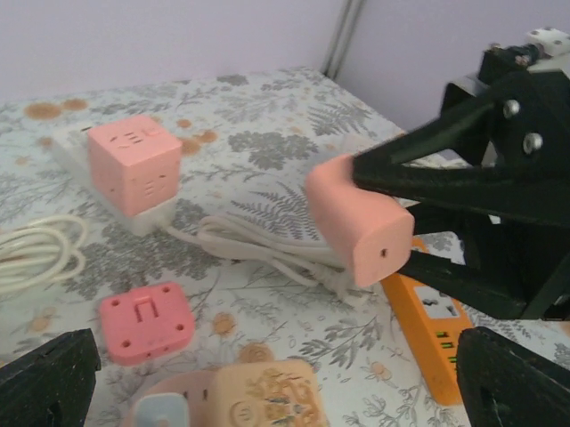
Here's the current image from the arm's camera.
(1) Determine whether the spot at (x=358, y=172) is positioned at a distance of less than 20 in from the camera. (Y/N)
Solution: Y.
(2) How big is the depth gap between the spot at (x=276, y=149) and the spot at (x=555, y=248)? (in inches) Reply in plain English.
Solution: 14.9 in more distance.
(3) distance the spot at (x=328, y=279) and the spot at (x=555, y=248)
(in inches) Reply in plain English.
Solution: Approximately 8.8 in.
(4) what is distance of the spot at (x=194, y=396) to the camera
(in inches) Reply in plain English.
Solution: Close to 9.6 in.
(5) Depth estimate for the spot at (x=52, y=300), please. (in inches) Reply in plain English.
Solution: I'd estimate 11.6 in.
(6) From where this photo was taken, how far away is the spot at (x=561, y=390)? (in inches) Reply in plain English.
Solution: I'd say 2.5 in.
